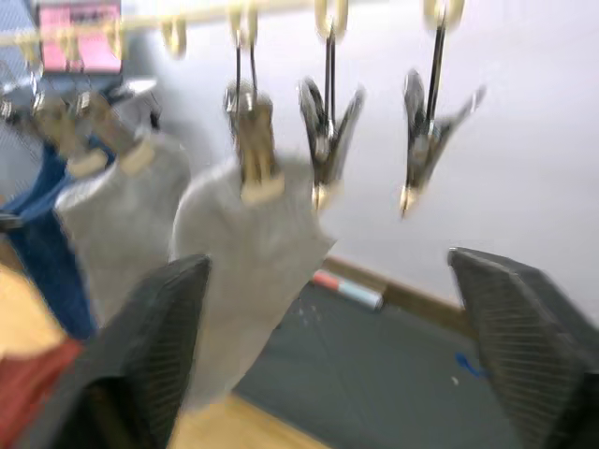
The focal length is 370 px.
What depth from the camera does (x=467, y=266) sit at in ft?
0.317

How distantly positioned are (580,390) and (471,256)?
4.1 cm

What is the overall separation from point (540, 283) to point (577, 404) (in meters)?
0.023

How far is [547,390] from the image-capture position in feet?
0.215

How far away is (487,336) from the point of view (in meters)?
0.085

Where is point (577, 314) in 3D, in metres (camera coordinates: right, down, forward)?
(0.051, 0.017, 0.067)

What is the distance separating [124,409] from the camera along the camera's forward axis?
60mm

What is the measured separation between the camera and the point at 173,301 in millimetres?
75

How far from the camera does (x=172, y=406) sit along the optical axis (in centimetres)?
7.3

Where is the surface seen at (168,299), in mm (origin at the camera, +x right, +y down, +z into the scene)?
(-27, 16, 74)

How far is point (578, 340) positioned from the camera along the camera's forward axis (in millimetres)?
62

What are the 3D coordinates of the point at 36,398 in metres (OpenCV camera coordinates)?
(-0.226, 0.152, 0.309)

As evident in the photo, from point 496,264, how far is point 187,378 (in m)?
0.076

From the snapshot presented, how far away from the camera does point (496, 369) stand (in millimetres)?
81

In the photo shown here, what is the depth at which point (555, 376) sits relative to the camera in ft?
0.210
